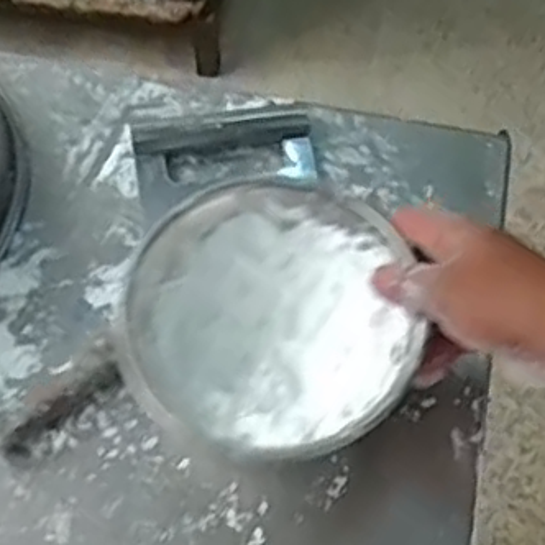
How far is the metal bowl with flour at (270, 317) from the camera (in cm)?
56.6
